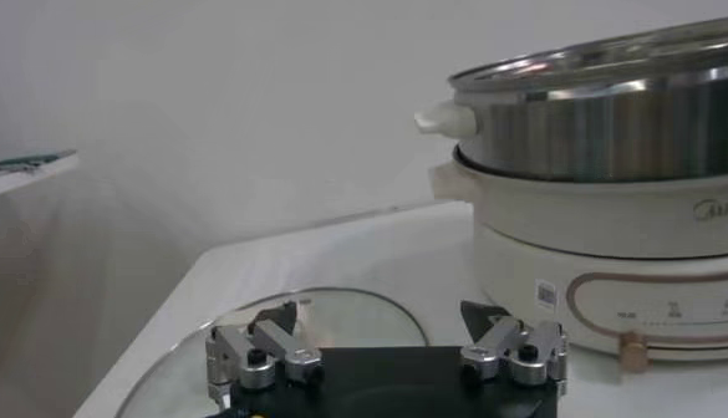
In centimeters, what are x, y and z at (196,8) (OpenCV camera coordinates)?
(-24.9, -29.7, 60.0)

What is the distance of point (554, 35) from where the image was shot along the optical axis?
2.048ft

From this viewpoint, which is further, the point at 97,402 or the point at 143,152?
the point at 143,152

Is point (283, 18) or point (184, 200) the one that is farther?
point (184, 200)

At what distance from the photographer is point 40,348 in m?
0.784

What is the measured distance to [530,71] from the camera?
45.8 centimetres

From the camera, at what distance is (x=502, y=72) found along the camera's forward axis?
0.448 metres

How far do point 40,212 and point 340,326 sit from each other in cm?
61.2

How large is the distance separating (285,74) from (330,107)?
0.085 m

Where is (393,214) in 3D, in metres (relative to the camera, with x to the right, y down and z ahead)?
(0.050, 0.010, 0.697)

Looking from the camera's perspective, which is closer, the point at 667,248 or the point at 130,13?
the point at 667,248

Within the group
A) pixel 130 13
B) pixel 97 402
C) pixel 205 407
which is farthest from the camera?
pixel 130 13

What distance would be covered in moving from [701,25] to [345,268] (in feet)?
1.533

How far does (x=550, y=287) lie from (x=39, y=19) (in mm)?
768

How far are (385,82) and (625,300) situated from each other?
0.469m

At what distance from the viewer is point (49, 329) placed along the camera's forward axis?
30.35 inches

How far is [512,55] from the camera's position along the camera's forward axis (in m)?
0.635

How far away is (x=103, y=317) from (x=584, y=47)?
0.895 m

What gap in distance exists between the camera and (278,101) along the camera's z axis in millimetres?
648

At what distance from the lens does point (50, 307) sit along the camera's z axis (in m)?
0.756

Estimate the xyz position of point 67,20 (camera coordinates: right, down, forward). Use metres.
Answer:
(-0.442, -0.280, 0.599)

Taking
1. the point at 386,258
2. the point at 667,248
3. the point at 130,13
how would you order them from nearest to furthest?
the point at 667,248
the point at 386,258
the point at 130,13

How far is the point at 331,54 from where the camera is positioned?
0.628m
